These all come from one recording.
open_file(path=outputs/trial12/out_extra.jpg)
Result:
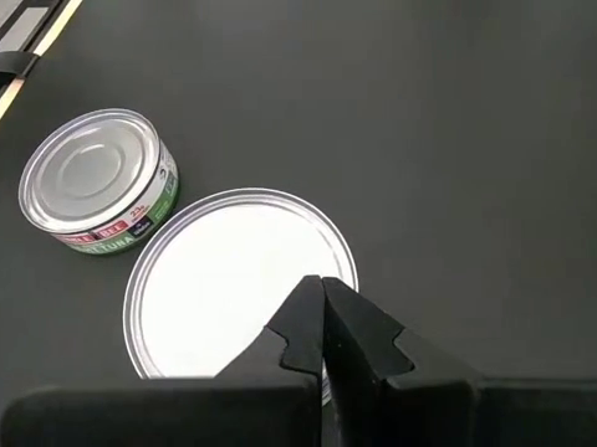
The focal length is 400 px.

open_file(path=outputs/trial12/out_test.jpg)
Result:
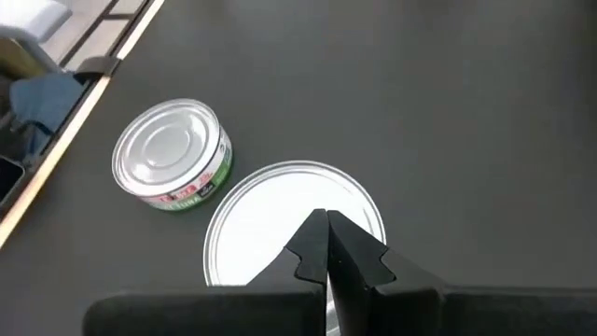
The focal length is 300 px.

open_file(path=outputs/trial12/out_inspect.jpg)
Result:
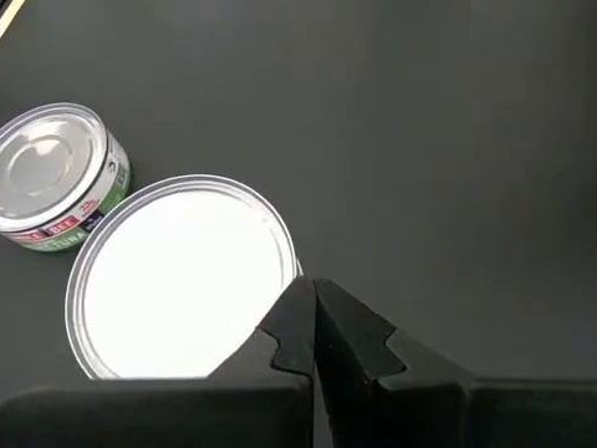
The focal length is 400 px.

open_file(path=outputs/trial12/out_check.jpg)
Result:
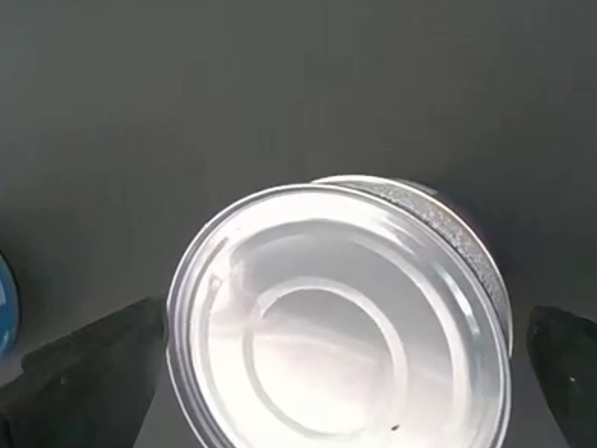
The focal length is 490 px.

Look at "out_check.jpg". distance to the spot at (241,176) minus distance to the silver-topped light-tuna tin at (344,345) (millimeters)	91
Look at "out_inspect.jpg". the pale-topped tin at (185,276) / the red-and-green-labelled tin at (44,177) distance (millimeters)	131
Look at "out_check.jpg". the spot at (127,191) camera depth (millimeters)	227
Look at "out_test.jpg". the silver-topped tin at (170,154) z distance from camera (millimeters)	221
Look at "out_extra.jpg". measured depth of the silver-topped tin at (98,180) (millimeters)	221
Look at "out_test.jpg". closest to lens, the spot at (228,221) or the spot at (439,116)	spot at (228,221)
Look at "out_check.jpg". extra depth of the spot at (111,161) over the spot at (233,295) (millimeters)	110
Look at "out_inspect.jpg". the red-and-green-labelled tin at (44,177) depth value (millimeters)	212
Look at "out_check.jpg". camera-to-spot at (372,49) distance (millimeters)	176
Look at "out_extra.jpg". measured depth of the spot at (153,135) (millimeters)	228
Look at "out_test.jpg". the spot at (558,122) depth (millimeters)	213
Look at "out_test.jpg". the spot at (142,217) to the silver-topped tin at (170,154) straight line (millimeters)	60
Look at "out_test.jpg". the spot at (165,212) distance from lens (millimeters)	236
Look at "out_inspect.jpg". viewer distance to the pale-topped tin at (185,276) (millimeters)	139
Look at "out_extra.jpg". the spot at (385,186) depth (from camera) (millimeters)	229
